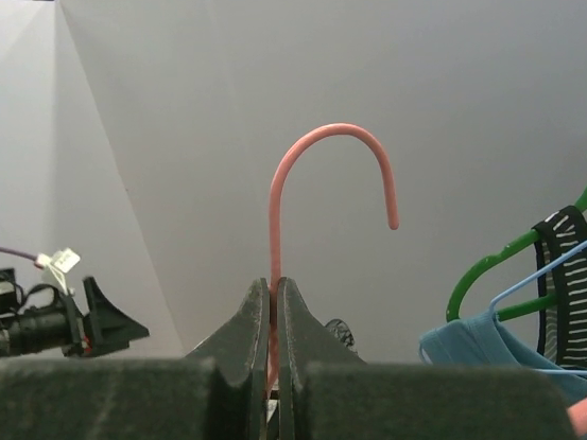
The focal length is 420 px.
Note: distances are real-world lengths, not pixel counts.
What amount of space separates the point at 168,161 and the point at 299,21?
418 millimetres

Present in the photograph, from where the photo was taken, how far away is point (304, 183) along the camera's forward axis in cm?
78.3

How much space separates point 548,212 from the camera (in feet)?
2.001

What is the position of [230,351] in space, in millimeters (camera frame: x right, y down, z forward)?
(-12, 26, 81)

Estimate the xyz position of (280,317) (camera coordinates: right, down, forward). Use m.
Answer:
(-0.003, 0.024, 0.104)

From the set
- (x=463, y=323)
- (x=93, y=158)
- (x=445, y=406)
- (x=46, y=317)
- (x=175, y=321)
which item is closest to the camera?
(x=445, y=406)

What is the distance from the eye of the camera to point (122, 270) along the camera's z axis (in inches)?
39.28

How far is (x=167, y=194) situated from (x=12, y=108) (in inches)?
13.63

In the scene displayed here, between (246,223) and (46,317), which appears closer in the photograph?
(46,317)

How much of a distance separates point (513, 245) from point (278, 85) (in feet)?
1.634

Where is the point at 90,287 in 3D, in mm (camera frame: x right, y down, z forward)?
(-273, 92, 548)

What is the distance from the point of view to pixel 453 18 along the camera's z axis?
0.587 m

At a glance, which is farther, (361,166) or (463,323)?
(361,166)

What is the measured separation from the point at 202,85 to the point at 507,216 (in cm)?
58.9

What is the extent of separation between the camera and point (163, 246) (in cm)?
102.5

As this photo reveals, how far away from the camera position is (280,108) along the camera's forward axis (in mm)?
753

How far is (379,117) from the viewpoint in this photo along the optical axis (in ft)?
2.224

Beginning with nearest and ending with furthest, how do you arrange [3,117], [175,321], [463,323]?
[463,323], [3,117], [175,321]

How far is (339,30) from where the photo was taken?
66.2 cm

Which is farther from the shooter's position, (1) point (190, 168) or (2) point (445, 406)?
(1) point (190, 168)

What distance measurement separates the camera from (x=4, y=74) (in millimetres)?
806

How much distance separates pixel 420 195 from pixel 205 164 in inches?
17.36

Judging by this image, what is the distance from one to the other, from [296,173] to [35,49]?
2.005 ft
